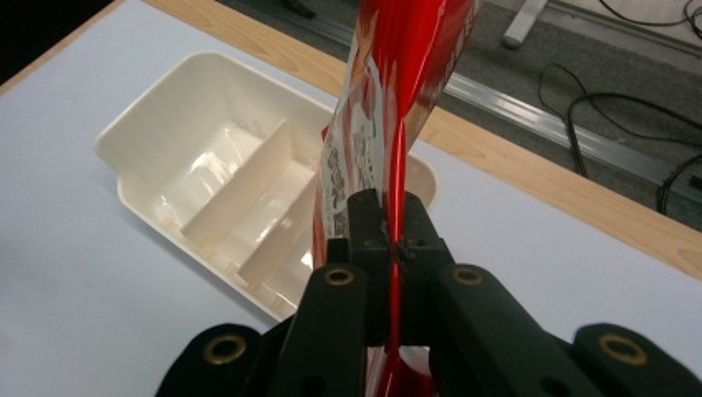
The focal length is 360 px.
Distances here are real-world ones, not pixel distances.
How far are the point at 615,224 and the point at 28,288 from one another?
553 millimetres

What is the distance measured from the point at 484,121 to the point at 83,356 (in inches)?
49.24

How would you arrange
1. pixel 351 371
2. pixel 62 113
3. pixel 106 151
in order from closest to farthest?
pixel 351 371, pixel 106 151, pixel 62 113

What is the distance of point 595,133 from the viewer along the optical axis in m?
1.24

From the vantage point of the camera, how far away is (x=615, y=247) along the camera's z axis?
1.080 ft

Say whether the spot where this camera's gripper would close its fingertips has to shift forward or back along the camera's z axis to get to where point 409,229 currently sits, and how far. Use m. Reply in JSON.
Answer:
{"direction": "back", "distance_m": 0.024}

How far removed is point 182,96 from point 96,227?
0.489ft

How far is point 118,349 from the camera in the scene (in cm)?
29.3

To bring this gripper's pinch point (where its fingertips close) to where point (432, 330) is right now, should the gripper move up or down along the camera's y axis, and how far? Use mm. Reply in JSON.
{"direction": "down", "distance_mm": 21}

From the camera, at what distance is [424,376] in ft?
0.26

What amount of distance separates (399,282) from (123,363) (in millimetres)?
309

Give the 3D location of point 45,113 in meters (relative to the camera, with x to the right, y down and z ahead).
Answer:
(-0.332, -0.093, 0.389)

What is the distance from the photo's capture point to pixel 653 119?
4.153ft

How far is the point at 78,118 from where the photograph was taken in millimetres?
386

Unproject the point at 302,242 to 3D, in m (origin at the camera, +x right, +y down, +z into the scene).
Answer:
(-0.043, 0.040, 0.325)

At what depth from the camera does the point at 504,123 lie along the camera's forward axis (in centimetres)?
125.7

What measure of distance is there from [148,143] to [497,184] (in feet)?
1.06

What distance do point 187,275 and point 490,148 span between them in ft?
1.09

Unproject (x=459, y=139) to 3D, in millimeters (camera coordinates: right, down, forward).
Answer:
(122, -65, 401)

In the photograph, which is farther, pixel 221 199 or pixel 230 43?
pixel 230 43

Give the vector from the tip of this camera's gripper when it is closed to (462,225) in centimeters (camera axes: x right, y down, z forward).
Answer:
(9.6, 1.9, 22.4)

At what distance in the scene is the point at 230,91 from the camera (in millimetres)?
341

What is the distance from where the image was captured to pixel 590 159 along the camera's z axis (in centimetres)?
120.1

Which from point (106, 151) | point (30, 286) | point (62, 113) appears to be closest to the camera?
point (106, 151)

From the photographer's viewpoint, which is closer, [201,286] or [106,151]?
[106,151]

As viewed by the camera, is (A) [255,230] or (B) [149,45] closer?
(A) [255,230]

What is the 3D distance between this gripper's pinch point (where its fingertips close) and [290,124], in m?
0.23
